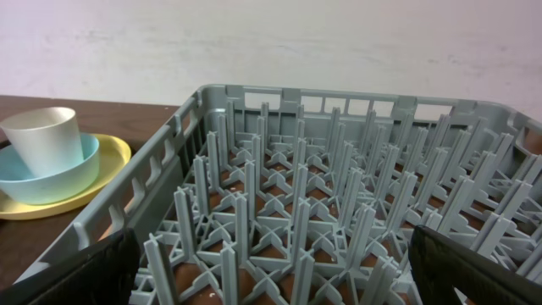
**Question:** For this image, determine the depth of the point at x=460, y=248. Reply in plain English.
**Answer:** From where the picture was taken, the point at x=460, y=248 is about 7.6 cm away.

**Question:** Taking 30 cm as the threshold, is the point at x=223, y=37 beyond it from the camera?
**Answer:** Yes

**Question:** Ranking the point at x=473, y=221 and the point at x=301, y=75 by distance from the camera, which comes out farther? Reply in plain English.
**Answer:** Seen from the camera, of the point at x=473, y=221 and the point at x=301, y=75 the further one is the point at x=301, y=75.

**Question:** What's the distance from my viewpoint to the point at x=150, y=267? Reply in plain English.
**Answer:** The depth of the point at x=150, y=267 is 20.5 cm.

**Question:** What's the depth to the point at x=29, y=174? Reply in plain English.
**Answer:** Seen from the camera, the point at x=29, y=174 lies at a depth of 34.1 cm.

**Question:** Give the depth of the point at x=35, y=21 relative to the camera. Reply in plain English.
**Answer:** Measured from the camera, the point at x=35, y=21 is 55.4 cm away.

